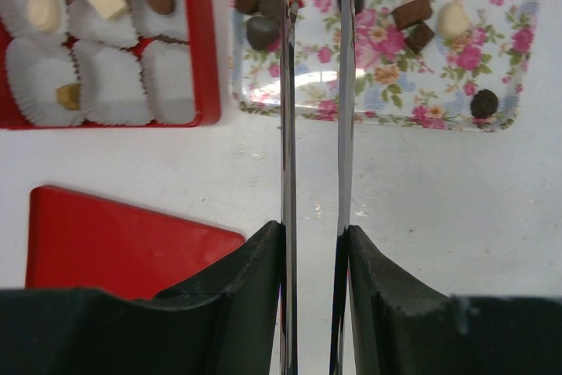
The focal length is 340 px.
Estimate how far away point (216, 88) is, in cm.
34.6
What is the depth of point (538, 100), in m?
0.356
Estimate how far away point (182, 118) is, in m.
0.361
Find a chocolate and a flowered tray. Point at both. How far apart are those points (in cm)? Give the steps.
Chocolate: at (484, 105), depth: about 34.2 cm
Flowered tray: at (417, 90), depth: about 35.3 cm
Difference in the image plane: about 6.7 cm
Depth difference = 35.3 - 34.2 = 1.1 cm
Total distance = sqrt(difference in the image plane^2 + depth difference^2) = sqrt(6.7^2 + 1.1^2) = 6.8 cm
